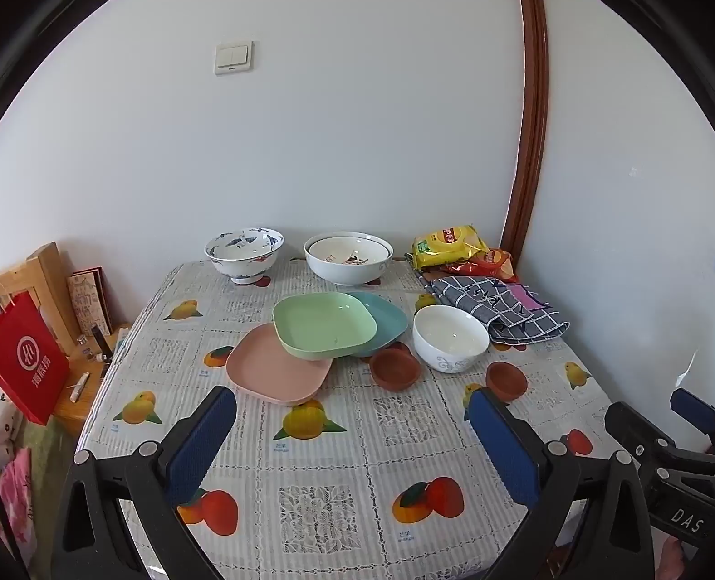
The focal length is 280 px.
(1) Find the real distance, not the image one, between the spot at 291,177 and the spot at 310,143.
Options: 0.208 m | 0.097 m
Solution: 0.097 m
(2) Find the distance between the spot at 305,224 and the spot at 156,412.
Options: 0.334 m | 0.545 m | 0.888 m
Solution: 0.545 m
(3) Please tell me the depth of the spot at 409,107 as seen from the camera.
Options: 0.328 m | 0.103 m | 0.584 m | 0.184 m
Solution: 0.584 m
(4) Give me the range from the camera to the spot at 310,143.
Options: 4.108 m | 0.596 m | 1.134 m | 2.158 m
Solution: 0.596 m
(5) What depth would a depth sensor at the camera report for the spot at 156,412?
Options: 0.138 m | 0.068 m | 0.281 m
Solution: 0.281 m
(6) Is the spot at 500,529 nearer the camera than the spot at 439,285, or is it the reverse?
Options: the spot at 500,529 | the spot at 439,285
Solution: the spot at 500,529
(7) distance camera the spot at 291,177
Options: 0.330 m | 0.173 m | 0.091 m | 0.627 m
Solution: 0.627 m
